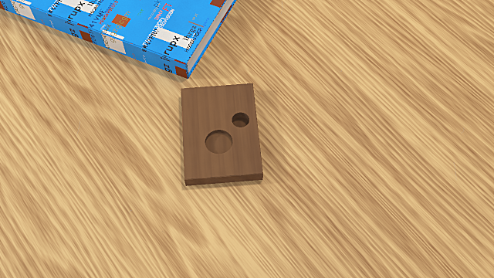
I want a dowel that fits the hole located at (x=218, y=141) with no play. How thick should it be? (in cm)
2.1 cm

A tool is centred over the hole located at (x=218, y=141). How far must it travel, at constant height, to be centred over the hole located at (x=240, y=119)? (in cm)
2.6 cm

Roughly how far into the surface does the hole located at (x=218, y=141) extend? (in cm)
0.4 cm

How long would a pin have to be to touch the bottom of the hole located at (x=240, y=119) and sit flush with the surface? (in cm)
0.9 cm

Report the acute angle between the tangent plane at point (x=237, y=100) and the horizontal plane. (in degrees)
0 deg

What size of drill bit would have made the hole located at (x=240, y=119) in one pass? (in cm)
1.4 cm

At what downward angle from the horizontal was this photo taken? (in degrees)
60 deg

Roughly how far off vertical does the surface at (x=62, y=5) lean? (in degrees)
90 deg

